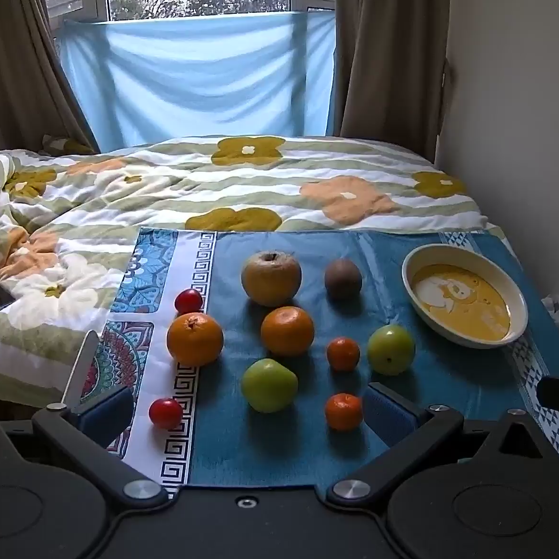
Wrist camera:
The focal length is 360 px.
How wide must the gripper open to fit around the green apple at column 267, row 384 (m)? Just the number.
0.051
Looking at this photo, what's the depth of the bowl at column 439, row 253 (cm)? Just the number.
47.7
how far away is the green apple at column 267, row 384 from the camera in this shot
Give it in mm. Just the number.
315
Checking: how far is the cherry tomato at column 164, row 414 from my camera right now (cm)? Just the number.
31.5
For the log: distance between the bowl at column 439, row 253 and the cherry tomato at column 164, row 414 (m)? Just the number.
0.441
